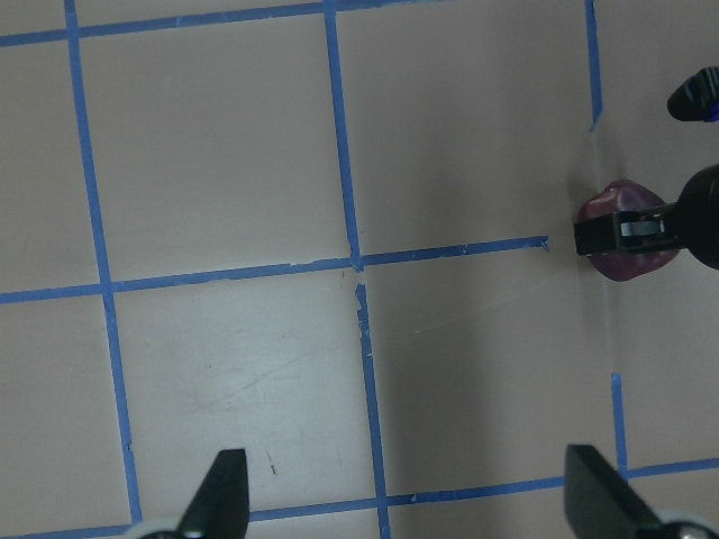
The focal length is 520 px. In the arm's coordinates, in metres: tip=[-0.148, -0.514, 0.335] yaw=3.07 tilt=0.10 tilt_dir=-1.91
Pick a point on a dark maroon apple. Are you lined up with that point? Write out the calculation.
Dark maroon apple: at (622, 195)
Going straight down, the gripper lands at: (369, 325)
Error right in the image ≈ 0.218 m
Error up in the image ≈ 0.113 m
Image right, in the arm's axes = (cos(yaw), sin(yaw)) = (cos(3.07), sin(3.07)) = (-0.997, 0.072)
Image up, in the arm's axes = (-sin(yaw), cos(yaw)) = (-0.072, -0.997)
Move = error right × image right + error up × image up = 0.218 × (-0.997, 0.072) + 0.113 × (-0.072, -0.997) = (-0.225, -0.097) m
Target = tip + move = (-0.148, -0.514) + (-0.225, -0.097) = (-0.373, -0.611) m
Length of the move = √((-0.225)² + (-0.097)²) = 0.245 m
Lined up (within 0.02 m)? 0.245 ≥ 0.02, so no
